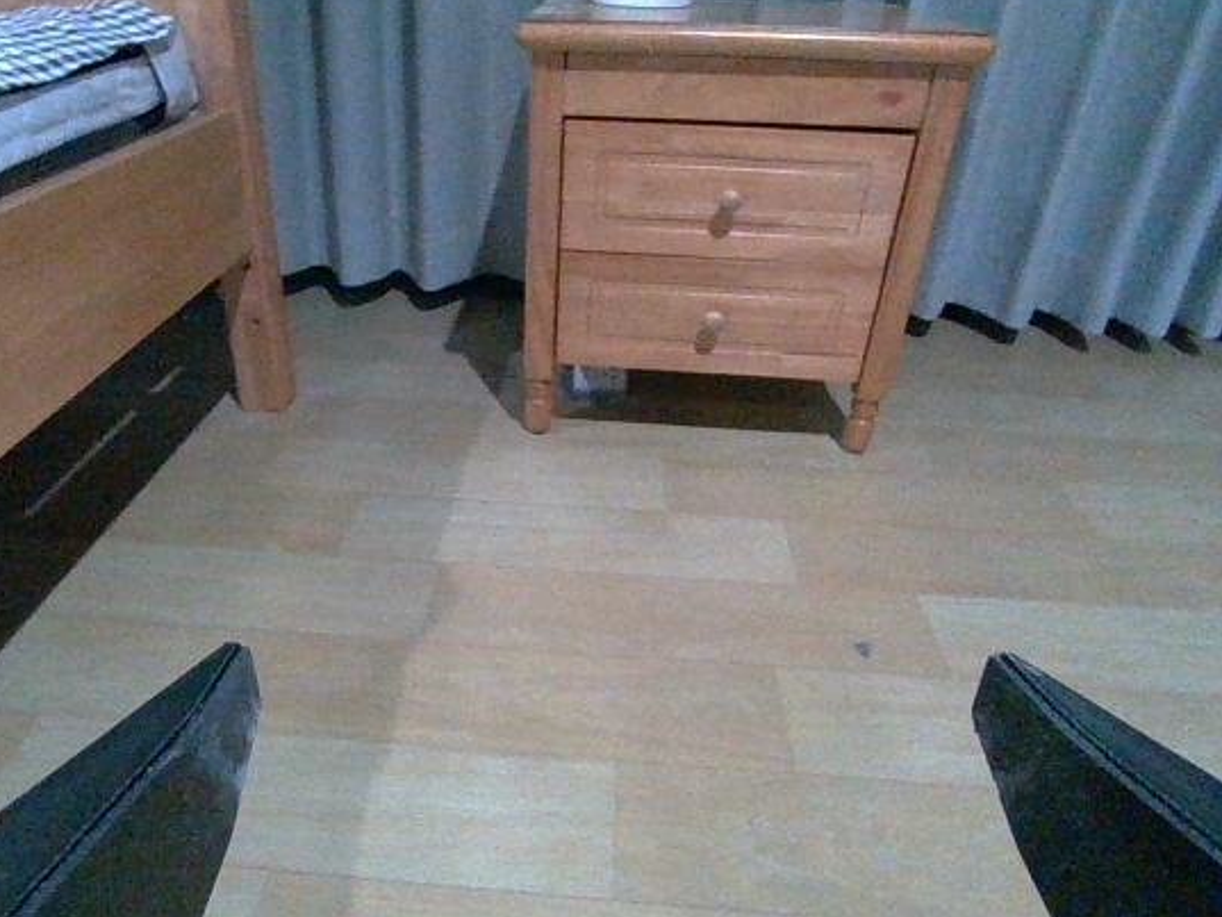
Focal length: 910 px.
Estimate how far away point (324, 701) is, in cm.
77.1
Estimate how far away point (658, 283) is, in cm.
104.3
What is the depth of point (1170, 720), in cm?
76.8
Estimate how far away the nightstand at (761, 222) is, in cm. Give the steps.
Real size: about 43.8 cm
Endpoints: (529, 207), (928, 233)
Size in the image = sqrt((928 - 529)^2 + (233 - 207)^2) = 400 px
Depth = focal length * real size / size in the image = 910 * 43.8 / 400 = 99.6 cm
